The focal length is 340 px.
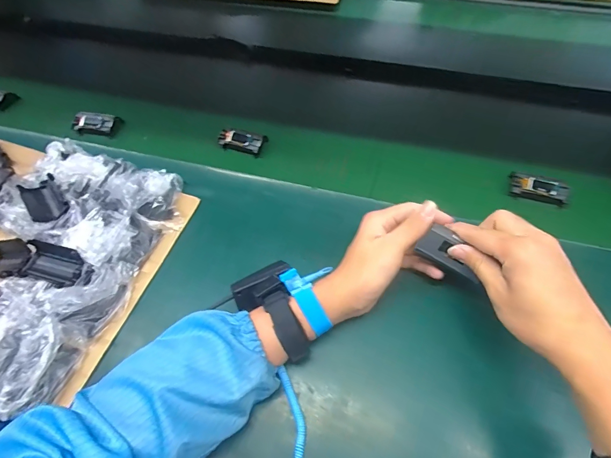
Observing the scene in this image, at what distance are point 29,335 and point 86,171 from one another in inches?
9.21

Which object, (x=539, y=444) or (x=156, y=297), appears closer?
(x=539, y=444)

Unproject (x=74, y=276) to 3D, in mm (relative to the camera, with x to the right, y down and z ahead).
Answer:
(-276, 57, 407)

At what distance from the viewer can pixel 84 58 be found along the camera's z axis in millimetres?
744

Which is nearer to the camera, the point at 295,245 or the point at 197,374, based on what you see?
the point at 197,374

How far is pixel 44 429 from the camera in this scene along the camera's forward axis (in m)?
0.26

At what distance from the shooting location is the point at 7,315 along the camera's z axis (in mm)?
383

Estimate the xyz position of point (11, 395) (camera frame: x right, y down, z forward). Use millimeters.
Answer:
(-289, 164, 335)

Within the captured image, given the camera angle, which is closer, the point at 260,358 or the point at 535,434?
the point at 260,358

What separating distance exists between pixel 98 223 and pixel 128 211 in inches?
1.70

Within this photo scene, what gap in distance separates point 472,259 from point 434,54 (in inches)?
30.36

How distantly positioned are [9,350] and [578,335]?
1.736 feet

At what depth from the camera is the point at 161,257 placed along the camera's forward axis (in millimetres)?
444

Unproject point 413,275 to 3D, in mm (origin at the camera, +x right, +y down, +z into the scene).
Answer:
(131, 57, 413)

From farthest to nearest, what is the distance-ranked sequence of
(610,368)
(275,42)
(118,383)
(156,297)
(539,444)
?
(275,42) → (156,297) → (539,444) → (118,383) → (610,368)

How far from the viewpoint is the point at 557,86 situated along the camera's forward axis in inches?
34.41

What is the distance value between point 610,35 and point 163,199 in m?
1.01

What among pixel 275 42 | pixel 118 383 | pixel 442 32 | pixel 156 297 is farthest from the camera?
pixel 275 42

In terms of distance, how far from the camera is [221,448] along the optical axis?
32.9 centimetres

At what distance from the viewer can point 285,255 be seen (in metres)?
0.46

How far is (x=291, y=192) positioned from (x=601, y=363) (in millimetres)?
363

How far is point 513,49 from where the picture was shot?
846 mm

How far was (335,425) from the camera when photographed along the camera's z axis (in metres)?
0.34
